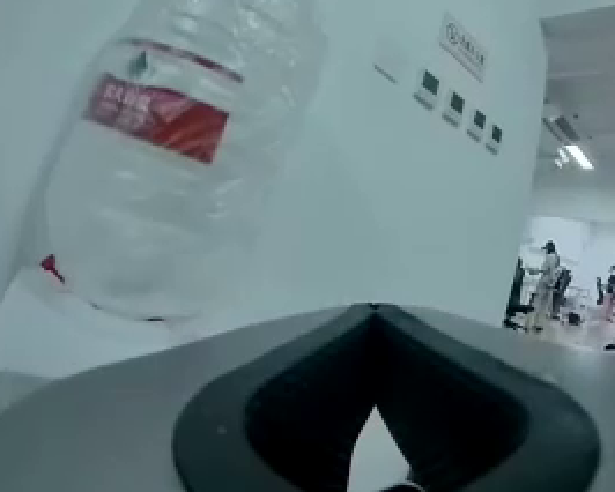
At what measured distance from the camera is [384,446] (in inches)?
39.14

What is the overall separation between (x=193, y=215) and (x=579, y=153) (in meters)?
5.611

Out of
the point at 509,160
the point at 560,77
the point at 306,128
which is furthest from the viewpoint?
the point at 560,77

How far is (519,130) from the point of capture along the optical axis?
111.5cm

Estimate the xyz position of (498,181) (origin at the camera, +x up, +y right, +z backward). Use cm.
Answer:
(19.8, 65.4, -108.0)

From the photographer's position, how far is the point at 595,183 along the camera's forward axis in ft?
15.620

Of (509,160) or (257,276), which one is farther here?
(509,160)

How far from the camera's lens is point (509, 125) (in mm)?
1072

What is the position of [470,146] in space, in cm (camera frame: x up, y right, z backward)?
(28.8, 49.6, -95.9)

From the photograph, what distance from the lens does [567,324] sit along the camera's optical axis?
5141mm

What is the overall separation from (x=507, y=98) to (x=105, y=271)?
1261mm

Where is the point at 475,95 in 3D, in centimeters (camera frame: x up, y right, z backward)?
(44.8, 51.6, -92.3)

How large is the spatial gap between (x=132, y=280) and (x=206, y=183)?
4.87 inches

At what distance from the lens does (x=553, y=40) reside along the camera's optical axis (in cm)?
119.4

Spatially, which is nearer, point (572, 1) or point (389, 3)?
point (389, 3)

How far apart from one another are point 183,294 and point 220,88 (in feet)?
0.705

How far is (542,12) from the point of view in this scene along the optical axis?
3.598 ft

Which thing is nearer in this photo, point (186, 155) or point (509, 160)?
point (186, 155)

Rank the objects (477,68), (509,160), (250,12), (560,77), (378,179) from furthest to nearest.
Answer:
(560,77)
(509,160)
(477,68)
(378,179)
(250,12)

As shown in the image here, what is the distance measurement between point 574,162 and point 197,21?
20.165 ft

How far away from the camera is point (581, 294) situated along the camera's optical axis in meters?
5.196

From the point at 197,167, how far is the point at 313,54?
0.649 feet

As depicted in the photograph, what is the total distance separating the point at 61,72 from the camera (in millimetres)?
417
